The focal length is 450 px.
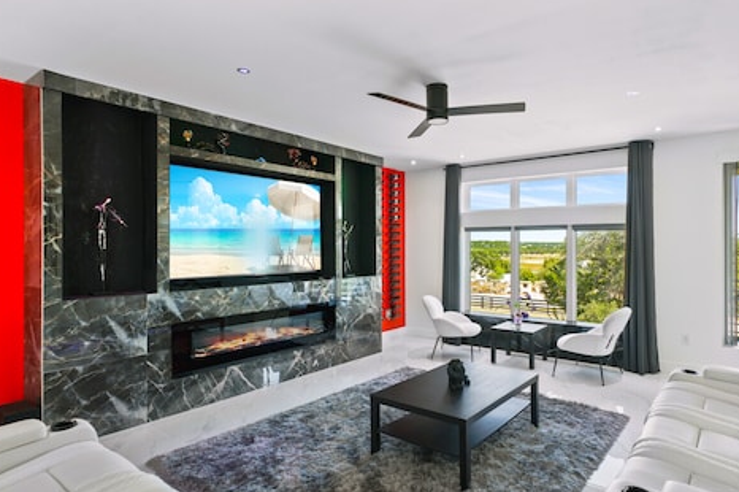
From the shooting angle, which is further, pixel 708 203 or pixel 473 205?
pixel 473 205

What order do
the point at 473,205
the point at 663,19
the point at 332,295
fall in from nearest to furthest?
the point at 663,19 < the point at 332,295 < the point at 473,205

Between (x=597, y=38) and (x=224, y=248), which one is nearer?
(x=597, y=38)

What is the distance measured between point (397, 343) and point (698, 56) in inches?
206

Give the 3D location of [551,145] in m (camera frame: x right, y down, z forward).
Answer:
(2.26, -1.24, 5.45)

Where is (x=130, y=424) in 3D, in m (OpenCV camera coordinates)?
(-1.95, 1.48, 3.90)

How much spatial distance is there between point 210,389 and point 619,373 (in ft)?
14.7

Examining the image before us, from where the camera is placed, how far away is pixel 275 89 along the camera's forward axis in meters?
3.75

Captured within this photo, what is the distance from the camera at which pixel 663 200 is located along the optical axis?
5.12 metres

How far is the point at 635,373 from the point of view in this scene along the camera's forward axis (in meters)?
5.09

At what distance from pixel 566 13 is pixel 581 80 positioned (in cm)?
107

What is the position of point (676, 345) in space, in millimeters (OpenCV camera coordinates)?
(3633, 1174, 5036)

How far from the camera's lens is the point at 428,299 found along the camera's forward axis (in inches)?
249

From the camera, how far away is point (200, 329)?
448 centimetres

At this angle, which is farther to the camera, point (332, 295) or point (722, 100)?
point (332, 295)

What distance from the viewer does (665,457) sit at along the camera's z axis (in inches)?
76.5

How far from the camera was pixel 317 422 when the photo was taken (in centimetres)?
375

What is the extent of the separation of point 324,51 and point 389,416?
2909 mm

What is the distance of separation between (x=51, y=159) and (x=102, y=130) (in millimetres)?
590

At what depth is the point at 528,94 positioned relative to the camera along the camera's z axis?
3.68 meters

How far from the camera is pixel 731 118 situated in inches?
166

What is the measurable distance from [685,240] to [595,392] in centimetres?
216

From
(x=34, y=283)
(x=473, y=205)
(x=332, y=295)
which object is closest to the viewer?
(x=34, y=283)
